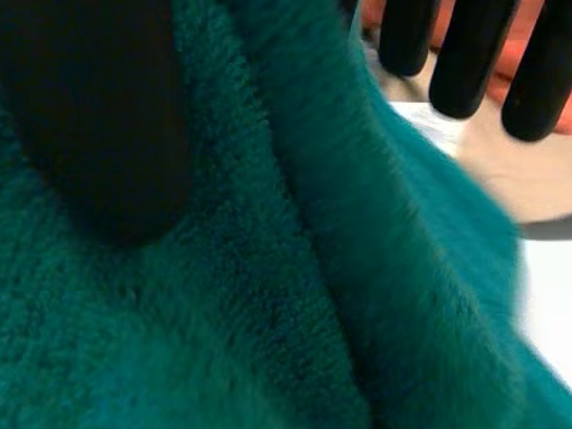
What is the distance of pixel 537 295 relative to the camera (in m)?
0.267

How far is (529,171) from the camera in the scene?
326 mm

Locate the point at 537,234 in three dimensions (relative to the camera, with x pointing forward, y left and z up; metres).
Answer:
(0.320, -0.148, -0.012)

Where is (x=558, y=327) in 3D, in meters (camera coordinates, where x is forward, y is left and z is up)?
(0.248, -0.123, -0.051)

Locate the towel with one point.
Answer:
(101, 376)

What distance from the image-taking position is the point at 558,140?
0.355 metres

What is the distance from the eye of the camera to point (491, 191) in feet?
1.021

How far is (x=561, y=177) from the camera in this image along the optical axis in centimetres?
32.2

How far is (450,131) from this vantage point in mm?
352

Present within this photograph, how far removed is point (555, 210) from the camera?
30.5cm

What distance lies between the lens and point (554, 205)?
0.307 meters
